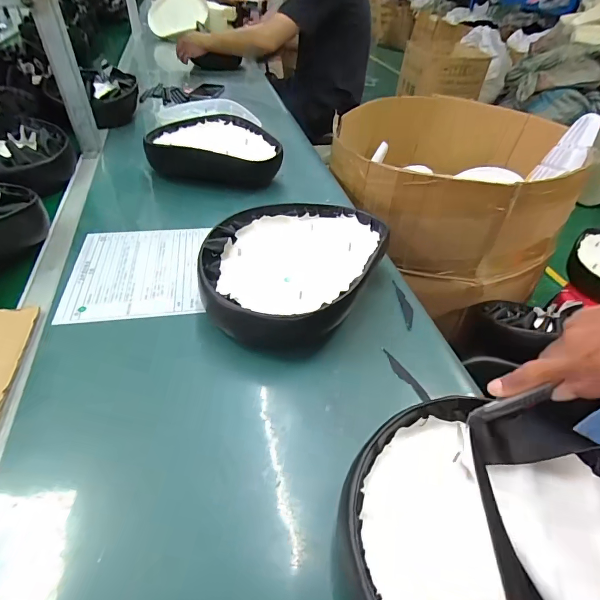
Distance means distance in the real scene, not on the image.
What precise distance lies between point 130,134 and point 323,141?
0.870 metres

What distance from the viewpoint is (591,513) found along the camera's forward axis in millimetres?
306

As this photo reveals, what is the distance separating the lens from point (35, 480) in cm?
34.8

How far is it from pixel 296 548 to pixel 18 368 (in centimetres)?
34.9

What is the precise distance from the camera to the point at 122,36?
222.1 centimetres

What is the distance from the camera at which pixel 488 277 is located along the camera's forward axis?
2.933 ft

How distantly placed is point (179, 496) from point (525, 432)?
0.316 meters

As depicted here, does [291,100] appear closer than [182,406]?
No

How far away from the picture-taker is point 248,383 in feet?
1.405

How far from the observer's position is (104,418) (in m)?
0.391

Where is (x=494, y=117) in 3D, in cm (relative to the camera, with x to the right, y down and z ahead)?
(63.9, -59.9, 127.0)

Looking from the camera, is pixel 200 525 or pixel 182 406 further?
pixel 182 406

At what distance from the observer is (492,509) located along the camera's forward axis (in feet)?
0.840

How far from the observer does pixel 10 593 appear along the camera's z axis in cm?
28.7

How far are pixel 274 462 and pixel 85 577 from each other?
6.74 inches

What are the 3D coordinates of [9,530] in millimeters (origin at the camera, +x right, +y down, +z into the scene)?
(-239, 189, 317)

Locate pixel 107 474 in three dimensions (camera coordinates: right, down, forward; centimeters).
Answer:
(-17.8, 16.1, 35.7)

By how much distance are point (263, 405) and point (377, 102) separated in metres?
1.027

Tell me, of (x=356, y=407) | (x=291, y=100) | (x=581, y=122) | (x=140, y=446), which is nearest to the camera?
(x=140, y=446)

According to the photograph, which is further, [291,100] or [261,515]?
[291,100]

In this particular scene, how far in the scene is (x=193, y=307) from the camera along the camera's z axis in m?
0.520

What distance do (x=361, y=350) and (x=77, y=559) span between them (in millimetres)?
337

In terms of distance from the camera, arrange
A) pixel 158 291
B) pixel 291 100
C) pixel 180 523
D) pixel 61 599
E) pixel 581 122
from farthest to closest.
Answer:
pixel 291 100 > pixel 581 122 > pixel 158 291 > pixel 180 523 > pixel 61 599
